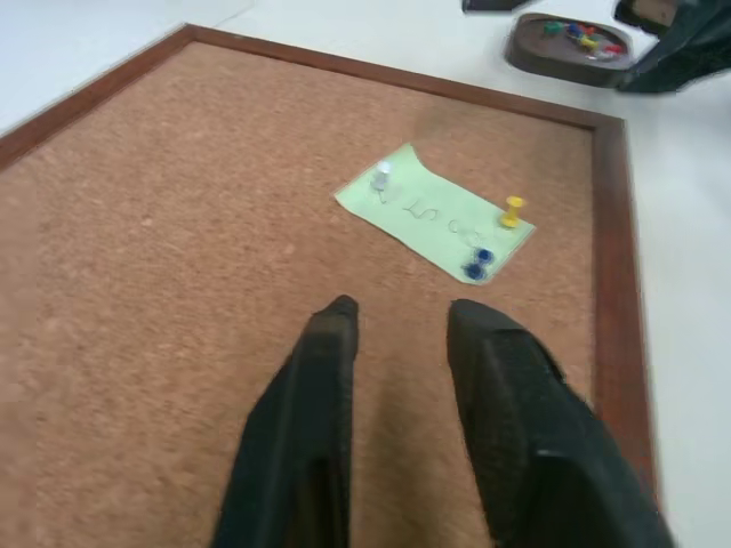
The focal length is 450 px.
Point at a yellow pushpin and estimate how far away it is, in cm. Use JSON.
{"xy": [508, 219], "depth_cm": 19.5}
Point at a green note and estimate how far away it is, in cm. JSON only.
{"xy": [438, 217], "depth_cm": 19.8}
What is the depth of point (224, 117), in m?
0.240
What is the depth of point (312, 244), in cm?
18.2
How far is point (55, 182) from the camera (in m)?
0.197
